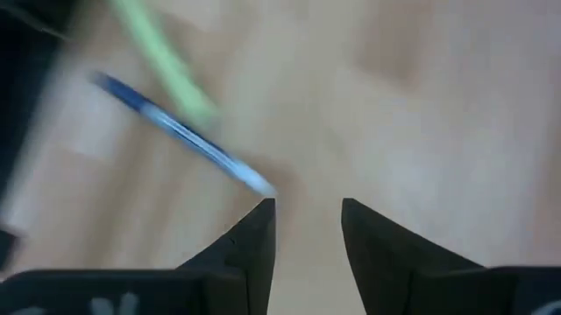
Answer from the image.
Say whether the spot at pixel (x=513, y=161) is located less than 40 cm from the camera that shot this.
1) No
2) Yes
2)

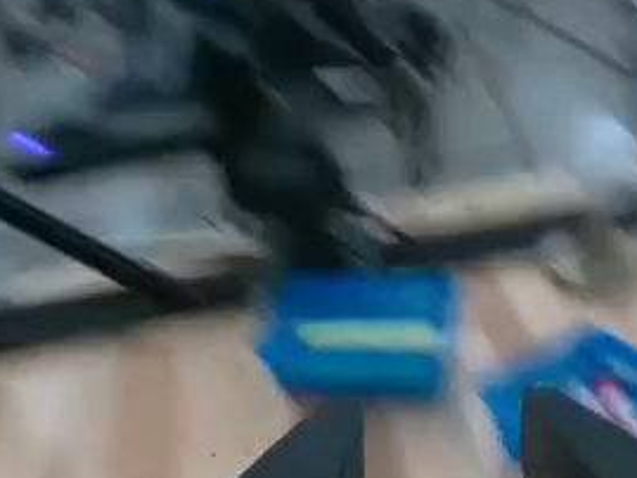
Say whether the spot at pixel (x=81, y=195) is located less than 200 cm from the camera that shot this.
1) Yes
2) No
1)

